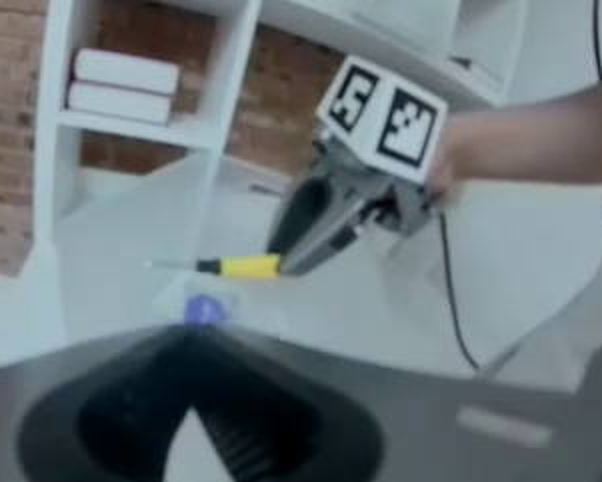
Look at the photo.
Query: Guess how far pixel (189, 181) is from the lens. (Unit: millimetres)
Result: 416
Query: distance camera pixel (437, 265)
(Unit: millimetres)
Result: 925
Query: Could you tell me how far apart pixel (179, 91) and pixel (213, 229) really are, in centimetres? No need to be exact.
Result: 38
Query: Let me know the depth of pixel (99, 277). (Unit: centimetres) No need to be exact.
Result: 25
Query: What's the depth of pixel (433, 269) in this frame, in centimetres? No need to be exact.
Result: 94
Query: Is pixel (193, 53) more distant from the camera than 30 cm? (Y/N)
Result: Y
